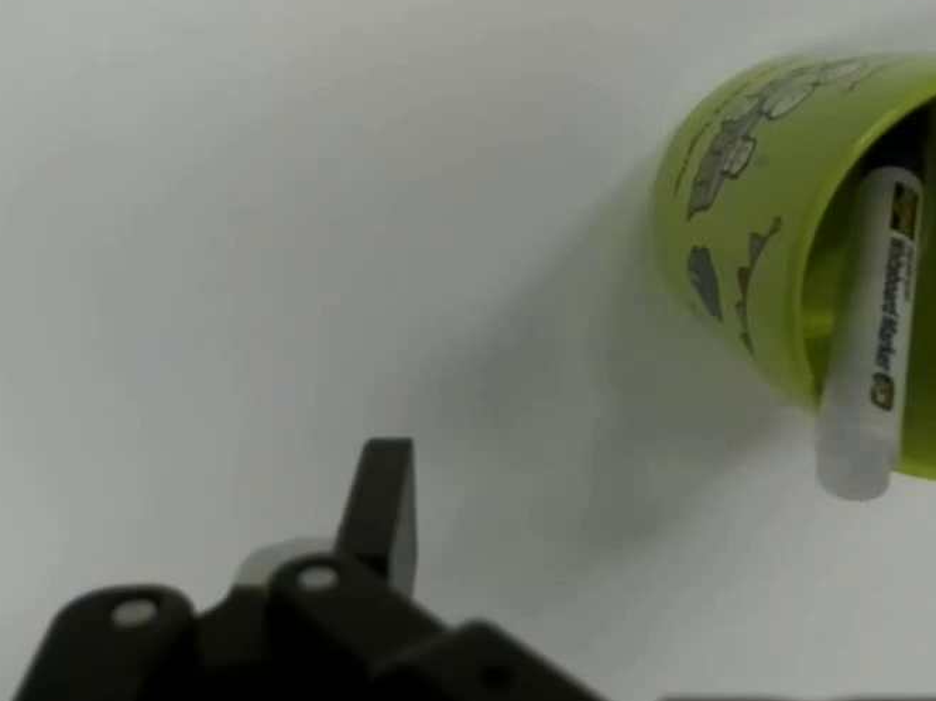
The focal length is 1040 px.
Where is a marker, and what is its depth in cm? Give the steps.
Position in the image: (878, 313)
Edge pixels: (842, 300), (912, 309)
Apparent size = sqrt((912 - 842)^2 + (309 - 300)^2) = 71 px
Real size: about 1.4 cm
Depth = focal length * real size / apparent size = 1040 * 1.4 / 71 = 20.5 cm
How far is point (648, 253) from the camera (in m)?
0.300
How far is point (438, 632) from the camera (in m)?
0.102
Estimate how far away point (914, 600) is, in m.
0.351
